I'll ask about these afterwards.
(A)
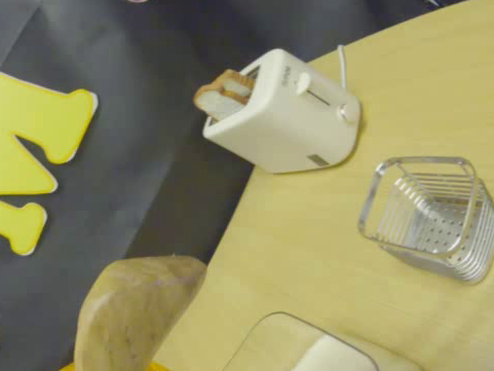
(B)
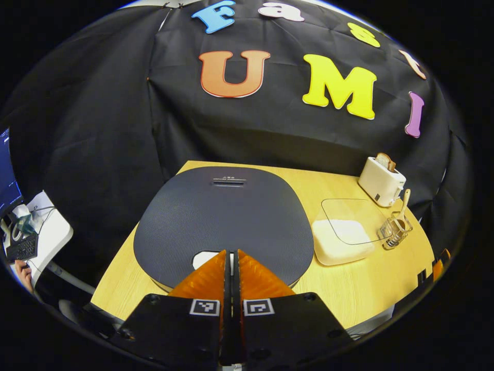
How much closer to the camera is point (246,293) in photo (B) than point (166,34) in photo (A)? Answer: 49.7 cm
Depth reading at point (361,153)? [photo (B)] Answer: 61.2 cm
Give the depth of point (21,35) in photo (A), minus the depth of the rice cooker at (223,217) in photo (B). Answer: 26.4 cm
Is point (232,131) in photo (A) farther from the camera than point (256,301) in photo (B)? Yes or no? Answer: Yes
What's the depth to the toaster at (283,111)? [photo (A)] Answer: 44.7 cm
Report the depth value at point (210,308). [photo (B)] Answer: 5.6 cm
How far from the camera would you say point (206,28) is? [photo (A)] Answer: 61.9 cm
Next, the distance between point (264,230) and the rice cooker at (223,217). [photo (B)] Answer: 5.6 cm
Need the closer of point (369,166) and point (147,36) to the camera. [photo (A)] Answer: Point (369,166)
